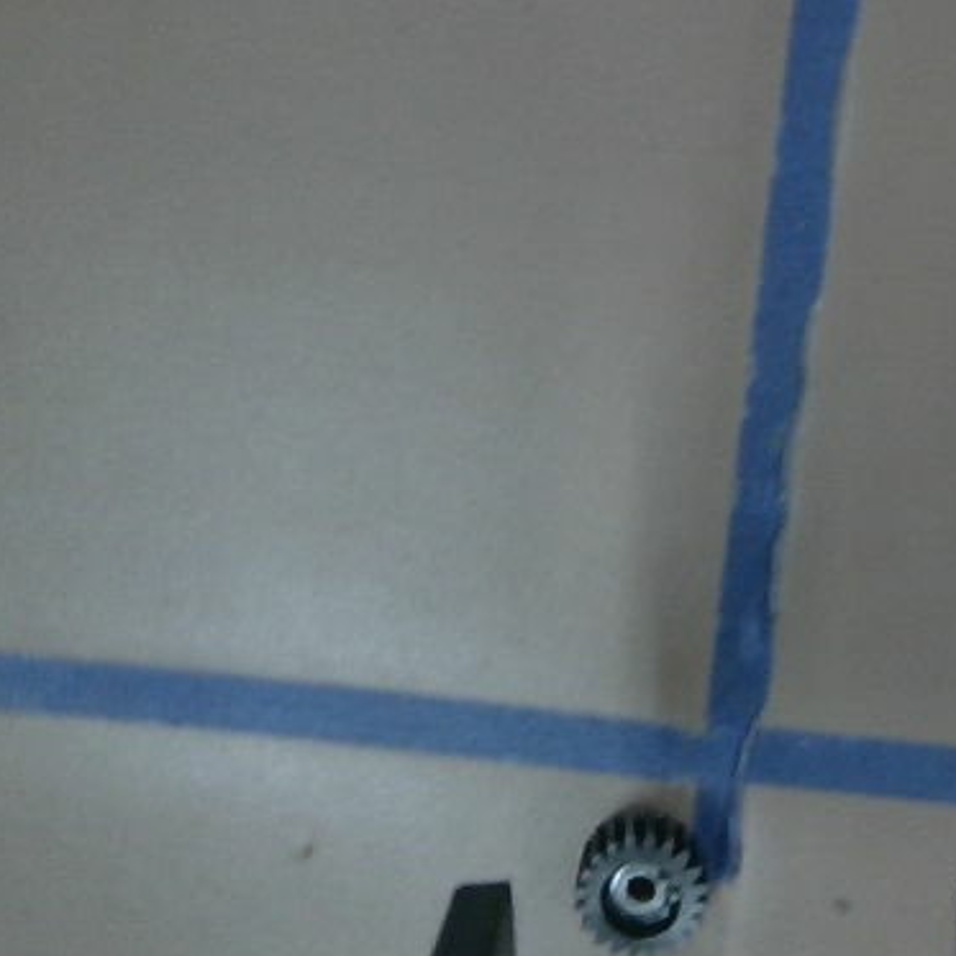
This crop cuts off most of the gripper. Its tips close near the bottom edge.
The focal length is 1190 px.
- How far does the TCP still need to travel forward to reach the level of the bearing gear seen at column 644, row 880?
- Approximately 3.7 cm.
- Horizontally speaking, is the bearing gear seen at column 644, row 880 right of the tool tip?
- No
